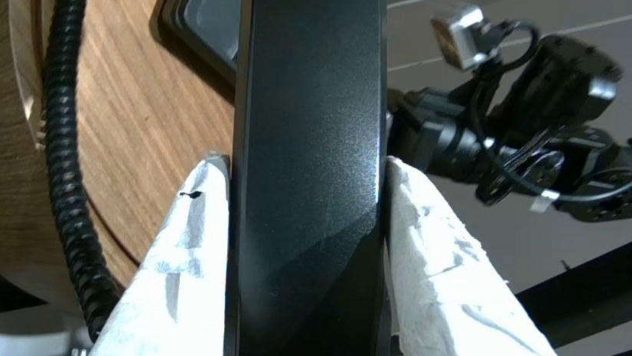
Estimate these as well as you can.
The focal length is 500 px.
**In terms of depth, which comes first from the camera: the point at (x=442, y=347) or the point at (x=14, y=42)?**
The point at (x=442, y=347).

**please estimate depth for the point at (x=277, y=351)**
3.7 inches.

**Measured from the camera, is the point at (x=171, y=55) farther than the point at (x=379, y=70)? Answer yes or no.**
Yes.

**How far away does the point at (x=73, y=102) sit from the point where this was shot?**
9.8 inches.

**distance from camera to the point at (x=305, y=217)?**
3.9 inches.

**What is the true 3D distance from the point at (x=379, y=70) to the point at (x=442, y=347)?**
2.3 inches.

